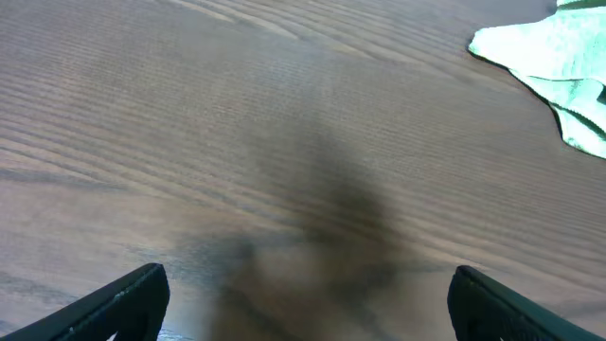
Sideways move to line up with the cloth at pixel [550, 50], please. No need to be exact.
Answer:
27 centimetres to the right
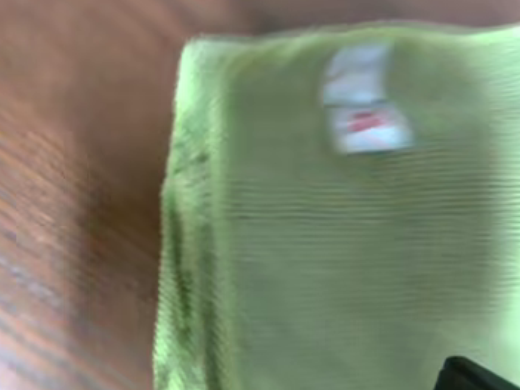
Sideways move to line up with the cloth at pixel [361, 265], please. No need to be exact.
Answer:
6 centimetres to the right
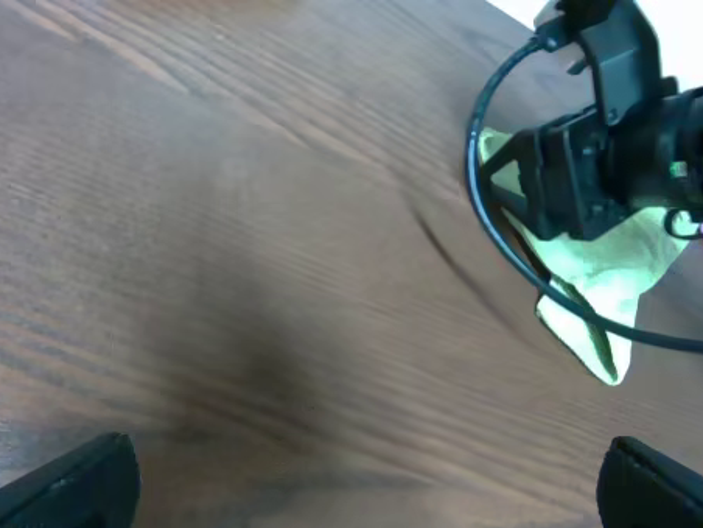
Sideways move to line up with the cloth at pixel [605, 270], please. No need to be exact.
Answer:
19 centimetres to the right
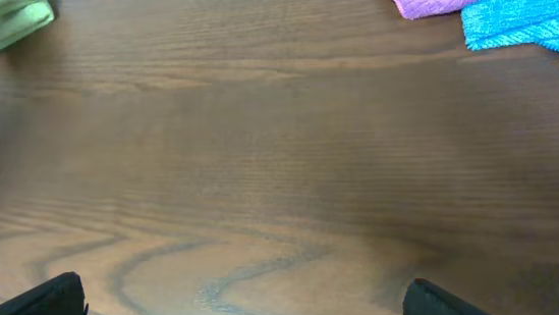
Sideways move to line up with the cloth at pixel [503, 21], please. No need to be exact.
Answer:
22 centimetres to the right
